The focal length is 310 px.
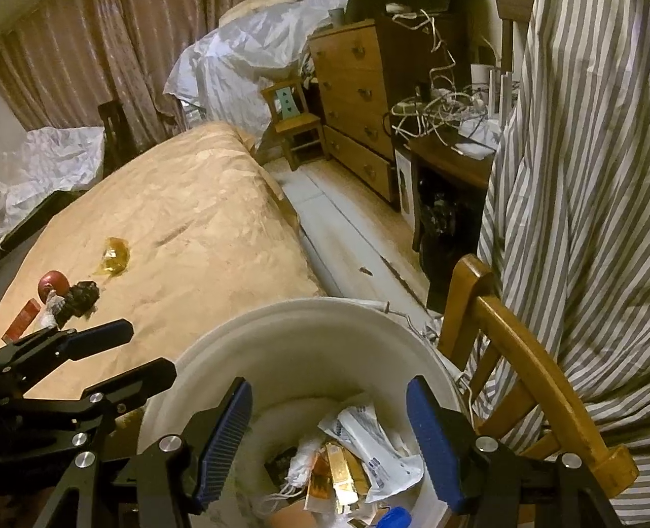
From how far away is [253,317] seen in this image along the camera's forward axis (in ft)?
0.895

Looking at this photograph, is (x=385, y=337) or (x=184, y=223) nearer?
(x=385, y=337)

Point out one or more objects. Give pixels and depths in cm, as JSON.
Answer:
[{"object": "wooden chair", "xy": [522, 352], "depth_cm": 21.6}]

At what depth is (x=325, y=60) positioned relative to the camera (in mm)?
1367

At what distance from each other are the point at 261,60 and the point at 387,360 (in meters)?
2.022

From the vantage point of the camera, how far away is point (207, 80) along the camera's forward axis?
1677 millimetres

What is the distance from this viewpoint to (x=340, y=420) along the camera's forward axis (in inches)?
12.75

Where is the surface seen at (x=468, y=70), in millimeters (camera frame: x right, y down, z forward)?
(517, -734, 897)

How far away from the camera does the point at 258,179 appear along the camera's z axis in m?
0.634

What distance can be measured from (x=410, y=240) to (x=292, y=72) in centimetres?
141.5

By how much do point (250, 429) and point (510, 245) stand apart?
55.4cm

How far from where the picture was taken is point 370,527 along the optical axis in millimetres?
252

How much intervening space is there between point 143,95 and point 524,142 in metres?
2.681

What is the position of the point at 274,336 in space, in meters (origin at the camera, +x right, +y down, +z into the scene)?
(-0.048, 0.067, 0.286)

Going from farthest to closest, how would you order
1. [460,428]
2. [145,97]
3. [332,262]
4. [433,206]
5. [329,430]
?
[145,97]
[332,262]
[433,206]
[329,430]
[460,428]

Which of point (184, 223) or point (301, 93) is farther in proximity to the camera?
point (301, 93)

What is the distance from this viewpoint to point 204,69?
165.4 cm

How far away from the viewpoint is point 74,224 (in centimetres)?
90.2
